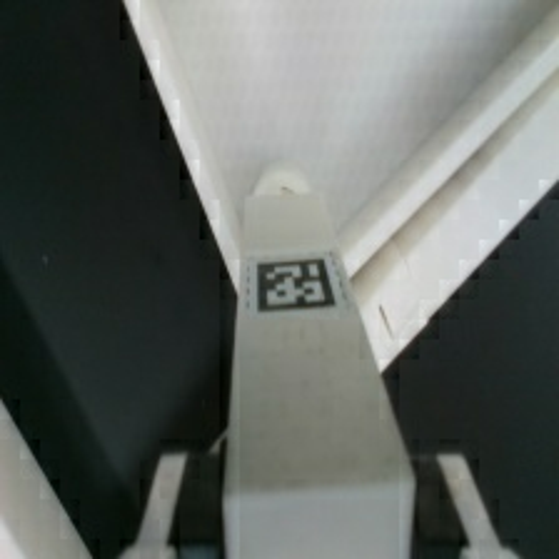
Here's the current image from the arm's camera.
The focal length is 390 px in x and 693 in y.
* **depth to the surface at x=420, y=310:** 0.180 m.
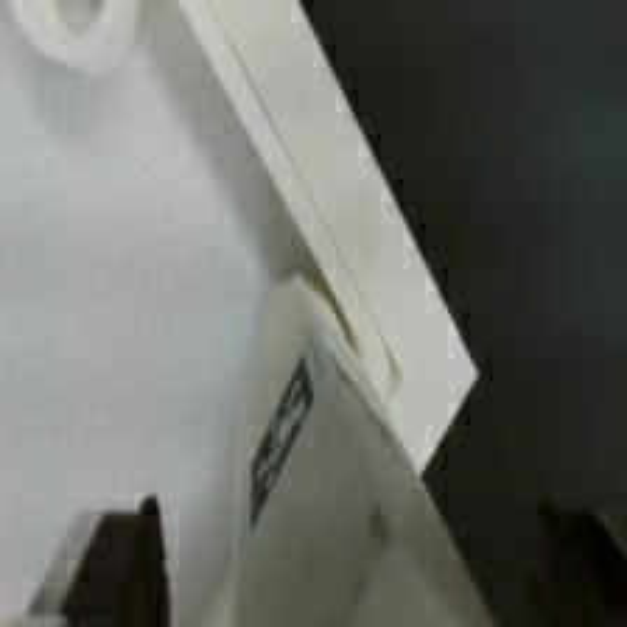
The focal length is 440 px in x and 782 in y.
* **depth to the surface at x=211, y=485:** 0.177 m.
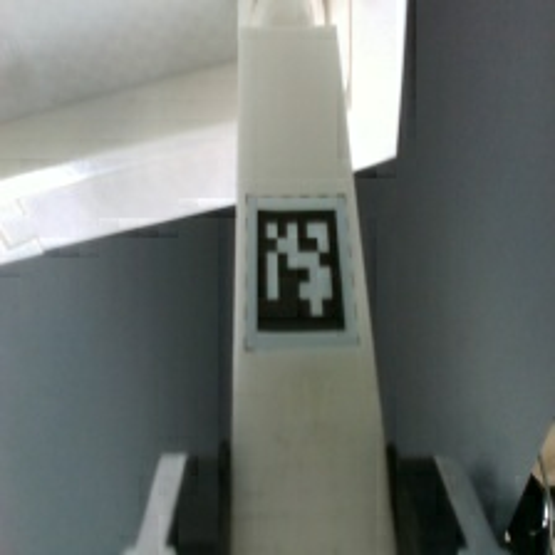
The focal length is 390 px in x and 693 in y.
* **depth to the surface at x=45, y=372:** 0.285 m.
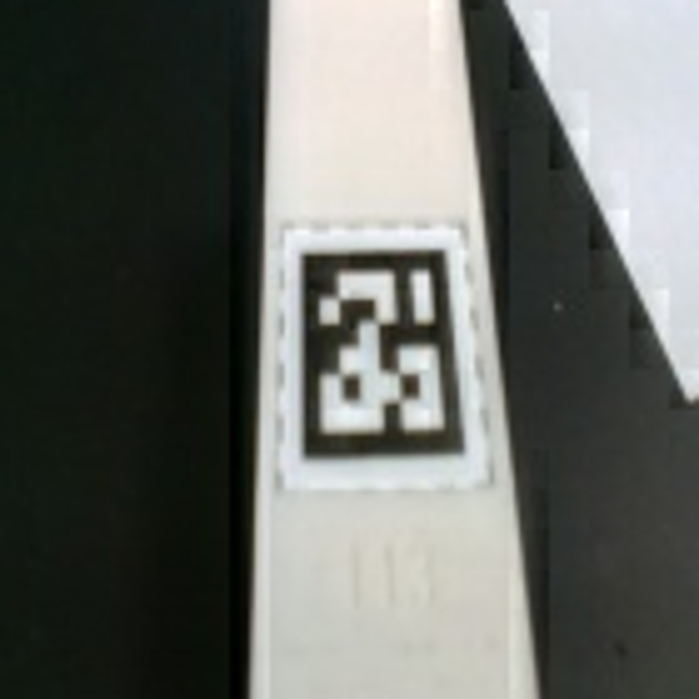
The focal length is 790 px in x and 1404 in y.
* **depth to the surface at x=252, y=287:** 0.148 m.
